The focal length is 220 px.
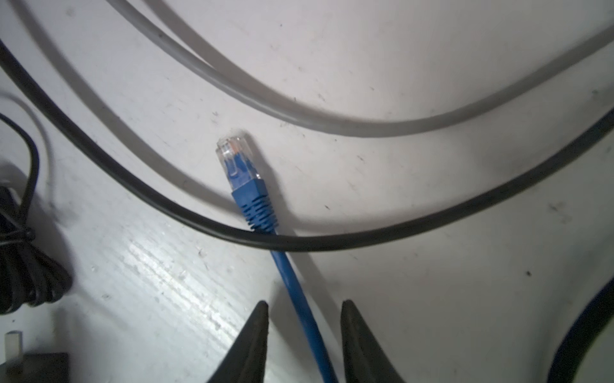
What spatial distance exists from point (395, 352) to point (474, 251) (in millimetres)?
58

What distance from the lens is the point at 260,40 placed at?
0.352ft

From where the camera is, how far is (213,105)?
0.106m

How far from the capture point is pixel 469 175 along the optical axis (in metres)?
0.103

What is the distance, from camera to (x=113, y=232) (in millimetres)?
104

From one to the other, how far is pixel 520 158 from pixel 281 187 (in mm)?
115

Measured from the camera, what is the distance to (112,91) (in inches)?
4.22

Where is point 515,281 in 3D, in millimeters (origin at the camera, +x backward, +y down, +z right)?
(-101, 41, 98)

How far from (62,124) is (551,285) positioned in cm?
24.5

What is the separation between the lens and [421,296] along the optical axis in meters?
0.101

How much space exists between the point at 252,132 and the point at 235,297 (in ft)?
0.245

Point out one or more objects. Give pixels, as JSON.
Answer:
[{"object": "blue ethernet cable", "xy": [288, 275]}]

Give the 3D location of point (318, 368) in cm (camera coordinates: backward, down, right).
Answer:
(-10.0, 7.9, 0.6)

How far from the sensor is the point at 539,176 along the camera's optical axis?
0.327 feet

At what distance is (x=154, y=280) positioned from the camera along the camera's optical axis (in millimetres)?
103
